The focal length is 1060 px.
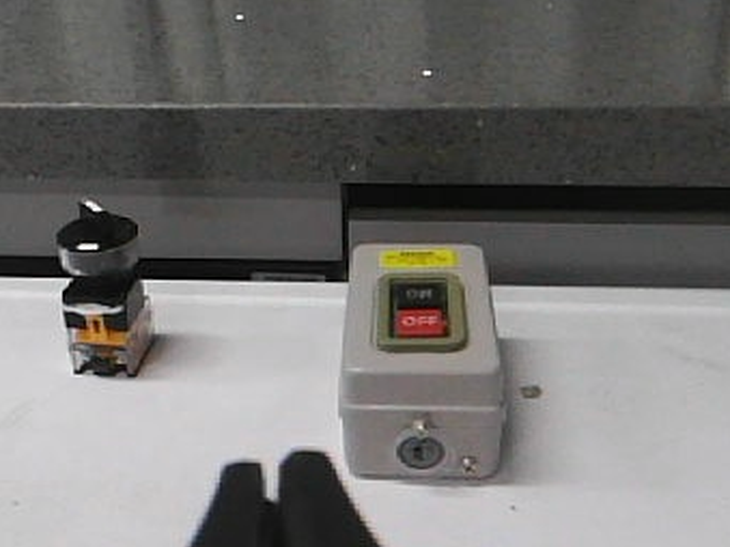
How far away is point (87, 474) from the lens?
402 mm

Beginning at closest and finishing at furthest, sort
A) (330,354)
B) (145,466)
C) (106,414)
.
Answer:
(145,466) < (106,414) < (330,354)

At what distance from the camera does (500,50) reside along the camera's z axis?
56.1 centimetres

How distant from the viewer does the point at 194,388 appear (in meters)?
0.452

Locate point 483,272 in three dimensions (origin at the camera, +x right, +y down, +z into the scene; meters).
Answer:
(0.048, -0.001, 0.438)

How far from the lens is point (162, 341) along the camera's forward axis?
19.17 inches

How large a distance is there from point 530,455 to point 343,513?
0.325m

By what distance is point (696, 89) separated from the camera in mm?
497

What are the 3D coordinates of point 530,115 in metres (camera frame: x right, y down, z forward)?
(0.073, -0.071, 0.481)

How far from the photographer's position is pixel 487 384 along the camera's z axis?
0.377 metres

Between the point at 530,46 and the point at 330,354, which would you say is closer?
the point at 330,354

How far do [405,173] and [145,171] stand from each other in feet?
0.410

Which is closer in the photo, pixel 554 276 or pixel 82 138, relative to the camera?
pixel 82 138

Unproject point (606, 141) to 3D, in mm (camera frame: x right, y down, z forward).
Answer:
(107, -59, 484)

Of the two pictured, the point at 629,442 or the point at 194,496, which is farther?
the point at 629,442

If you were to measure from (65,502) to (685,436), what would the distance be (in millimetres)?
237

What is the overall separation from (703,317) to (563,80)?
0.127m

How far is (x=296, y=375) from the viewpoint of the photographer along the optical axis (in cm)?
46.3

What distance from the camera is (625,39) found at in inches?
22.53

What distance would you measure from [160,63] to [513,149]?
19.4 centimetres

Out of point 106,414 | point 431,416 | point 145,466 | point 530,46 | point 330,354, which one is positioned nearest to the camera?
point 431,416

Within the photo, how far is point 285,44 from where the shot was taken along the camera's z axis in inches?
22.90

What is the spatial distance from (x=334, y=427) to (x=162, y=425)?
71 millimetres
